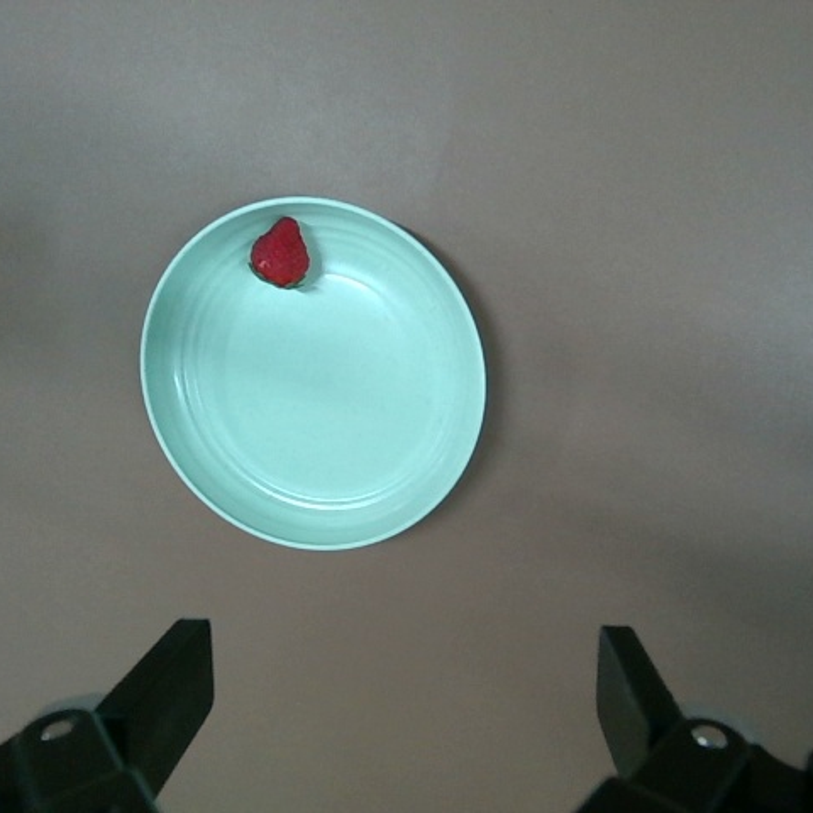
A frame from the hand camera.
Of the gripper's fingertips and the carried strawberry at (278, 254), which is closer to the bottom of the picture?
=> the gripper's fingertips
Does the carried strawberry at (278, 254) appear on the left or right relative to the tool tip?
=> left
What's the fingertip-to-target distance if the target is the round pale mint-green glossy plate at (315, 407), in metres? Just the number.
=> 0.245
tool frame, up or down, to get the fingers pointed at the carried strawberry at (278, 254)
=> up
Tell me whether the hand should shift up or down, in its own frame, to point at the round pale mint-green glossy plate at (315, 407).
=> up
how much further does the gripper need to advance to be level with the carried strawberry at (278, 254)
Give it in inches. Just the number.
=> 7.6
